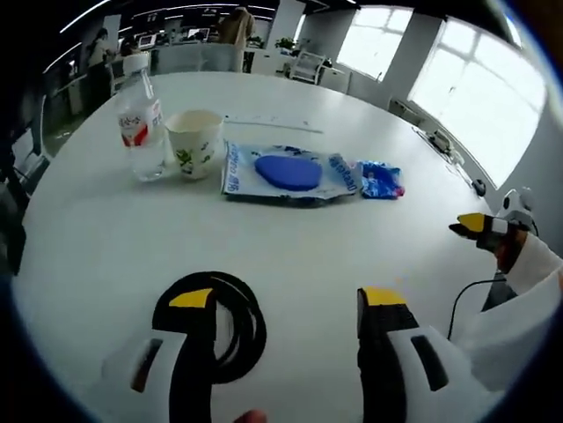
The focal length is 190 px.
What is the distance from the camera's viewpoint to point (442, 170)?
65.1 cm

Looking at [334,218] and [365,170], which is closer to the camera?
[334,218]

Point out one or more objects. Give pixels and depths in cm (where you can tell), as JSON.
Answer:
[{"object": "small blue wrapper", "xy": [380, 180], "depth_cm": 34.2}, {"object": "white sleeve", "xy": [531, 268]}, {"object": "clear water bottle", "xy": [142, 123]}, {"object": "coiled black cable", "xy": [237, 321]}, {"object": "paper cup", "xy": [194, 143], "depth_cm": 18.4}, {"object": "flat white-and-blue packet", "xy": [285, 173], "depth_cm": 27.0}]

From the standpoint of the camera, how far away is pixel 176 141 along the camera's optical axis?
0.578ft

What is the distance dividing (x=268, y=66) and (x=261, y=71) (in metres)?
0.145

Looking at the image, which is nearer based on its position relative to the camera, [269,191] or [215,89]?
[269,191]

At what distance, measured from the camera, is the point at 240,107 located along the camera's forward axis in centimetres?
41.6

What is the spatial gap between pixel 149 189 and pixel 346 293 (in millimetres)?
283

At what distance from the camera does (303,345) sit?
5.64 inches

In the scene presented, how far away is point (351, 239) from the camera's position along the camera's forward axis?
0.789 feet

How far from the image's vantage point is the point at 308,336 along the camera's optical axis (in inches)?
5.93

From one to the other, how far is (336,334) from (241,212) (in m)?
0.177

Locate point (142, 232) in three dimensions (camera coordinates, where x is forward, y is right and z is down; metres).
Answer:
(0.167, -0.167, 0.026)

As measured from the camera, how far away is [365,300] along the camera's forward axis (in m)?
0.087

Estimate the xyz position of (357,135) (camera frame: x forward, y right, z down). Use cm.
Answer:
(49.4, 20.9, -22.0)

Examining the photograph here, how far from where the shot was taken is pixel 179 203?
0.205 metres

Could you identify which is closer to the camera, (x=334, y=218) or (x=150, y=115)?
(x=150, y=115)

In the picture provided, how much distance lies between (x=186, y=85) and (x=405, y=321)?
75.9cm
